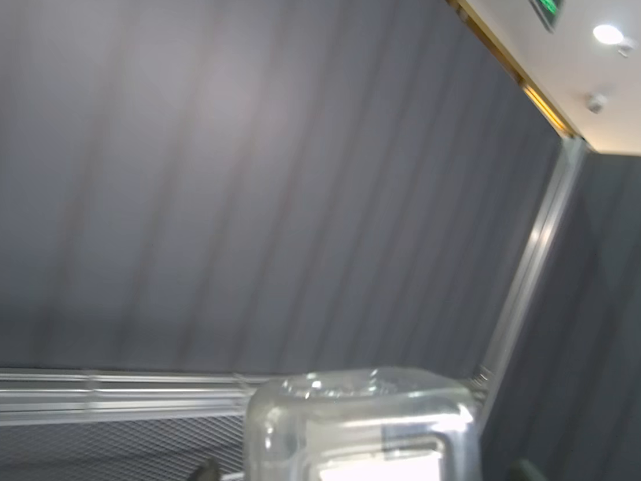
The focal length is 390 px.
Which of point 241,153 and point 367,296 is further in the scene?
point 367,296

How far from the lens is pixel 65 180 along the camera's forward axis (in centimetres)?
32.9

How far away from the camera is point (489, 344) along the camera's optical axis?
0.742 metres

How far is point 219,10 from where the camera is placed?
353mm

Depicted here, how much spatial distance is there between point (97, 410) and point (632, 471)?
2.361 feet

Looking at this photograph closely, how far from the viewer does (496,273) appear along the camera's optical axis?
2.262ft

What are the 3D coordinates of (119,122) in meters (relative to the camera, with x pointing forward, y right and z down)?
(0.337, -0.158, -0.087)

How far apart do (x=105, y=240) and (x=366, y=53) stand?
0.313 metres

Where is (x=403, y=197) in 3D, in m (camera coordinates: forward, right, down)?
(0.517, 0.113, -0.053)

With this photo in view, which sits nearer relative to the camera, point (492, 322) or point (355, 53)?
point (355, 53)

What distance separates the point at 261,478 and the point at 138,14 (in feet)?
1.128

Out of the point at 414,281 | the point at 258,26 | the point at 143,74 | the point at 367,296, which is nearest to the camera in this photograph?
the point at 143,74

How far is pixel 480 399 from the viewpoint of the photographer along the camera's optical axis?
2.398 ft

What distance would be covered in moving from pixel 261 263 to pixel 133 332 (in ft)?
0.444

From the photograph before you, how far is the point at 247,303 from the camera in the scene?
1.437 feet

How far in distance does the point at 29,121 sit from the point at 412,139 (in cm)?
38.1

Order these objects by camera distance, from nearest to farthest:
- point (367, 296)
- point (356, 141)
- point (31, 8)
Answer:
point (31, 8) < point (356, 141) < point (367, 296)

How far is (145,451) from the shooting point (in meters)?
0.374

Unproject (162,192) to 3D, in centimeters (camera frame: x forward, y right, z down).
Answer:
(36.6, -13.8, -3.9)

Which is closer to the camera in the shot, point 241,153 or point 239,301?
point 241,153

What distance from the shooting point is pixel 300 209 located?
0.441 m

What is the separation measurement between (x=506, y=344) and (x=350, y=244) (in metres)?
0.444

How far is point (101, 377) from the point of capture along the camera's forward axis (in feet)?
1.197
